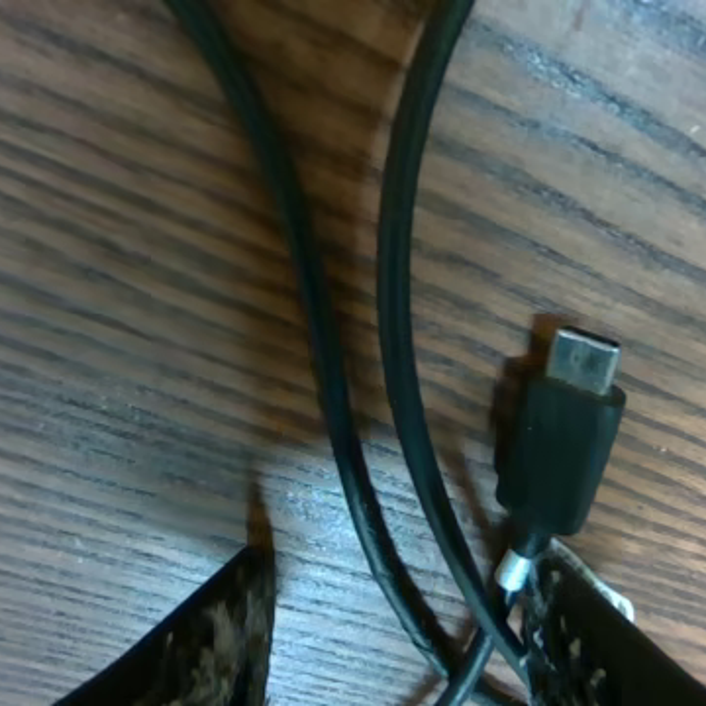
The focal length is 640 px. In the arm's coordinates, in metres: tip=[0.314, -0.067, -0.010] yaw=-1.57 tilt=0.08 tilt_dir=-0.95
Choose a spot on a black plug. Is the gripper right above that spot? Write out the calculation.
Black plug: pixel (559, 442)
Going straight down, the gripper lands at: (398, 576)
Gap right in the picture ~ 0.021 m
Gap up in the picture ~ 0.025 m
Picture right, in the arm's axes = (cos(yaw), sin(yaw)) = (cos(-1.57), sin(-1.57)) = (0.001, -1.000)
Picture up, in the arm's axes = (-sin(yaw), cos(yaw)) = (1.000, 0.001)
Move = gap right * picture right + gap up * picture up = 0.021 * (0.001, -1.000) + 0.025 * (1.000, 0.001) = (0.025, -0.021) m
Goal = tip + move = (0.314, -0.067) + (0.025, -0.021) = (0.339, -0.088) m
Distance to move = sqrt(0.025**2 + (-0.021)**2) = 0.033 m
Lined up (within 0.02 m)? 0.033 >= 0.02, so no
